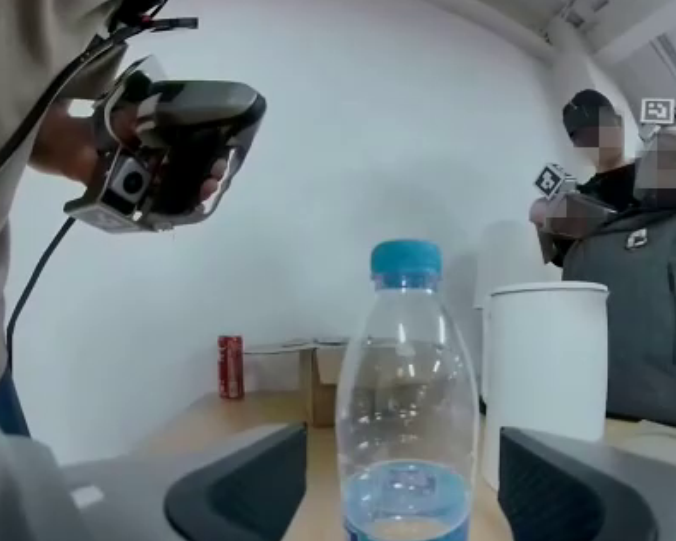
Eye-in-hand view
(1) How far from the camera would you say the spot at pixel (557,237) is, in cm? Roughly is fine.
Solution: The spot at pixel (557,237) sits about 48 centimeters away.
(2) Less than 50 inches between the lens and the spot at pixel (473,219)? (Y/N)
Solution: Y
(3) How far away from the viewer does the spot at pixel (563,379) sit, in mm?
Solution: I'd say 156 millimeters.
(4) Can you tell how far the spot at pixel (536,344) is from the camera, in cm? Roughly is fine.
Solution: Its depth is about 18 centimeters.
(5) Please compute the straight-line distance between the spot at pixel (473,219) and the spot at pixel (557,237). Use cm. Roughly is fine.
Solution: Roughly 34 centimeters.
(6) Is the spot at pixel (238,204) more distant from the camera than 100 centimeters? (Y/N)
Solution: N
